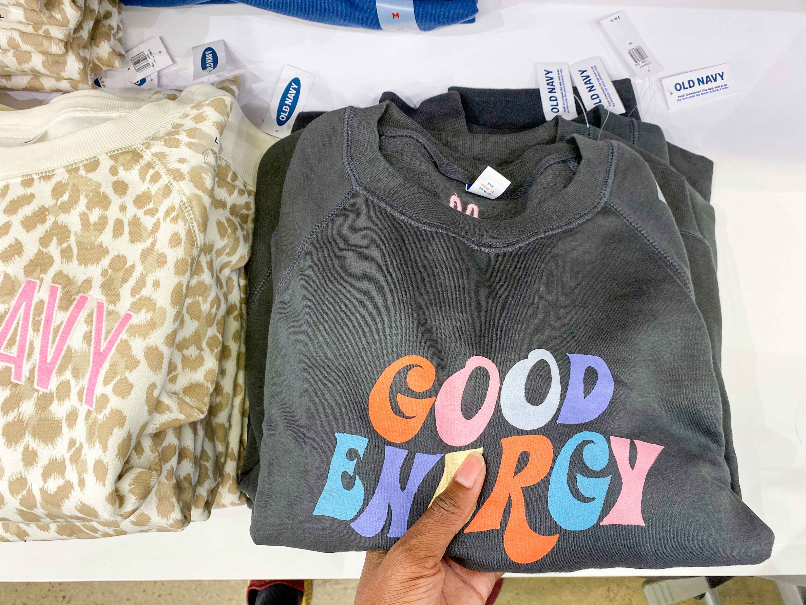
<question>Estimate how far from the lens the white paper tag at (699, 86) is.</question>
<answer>55.5 cm</answer>
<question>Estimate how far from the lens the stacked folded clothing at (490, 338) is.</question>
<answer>43.2 cm</answer>
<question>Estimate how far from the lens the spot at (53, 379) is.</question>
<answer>39.2 cm</answer>
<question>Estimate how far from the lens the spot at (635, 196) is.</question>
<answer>45.3 cm</answer>
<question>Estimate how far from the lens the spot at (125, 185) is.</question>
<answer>42.7 cm</answer>
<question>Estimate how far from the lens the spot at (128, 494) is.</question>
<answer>38.5 cm</answer>
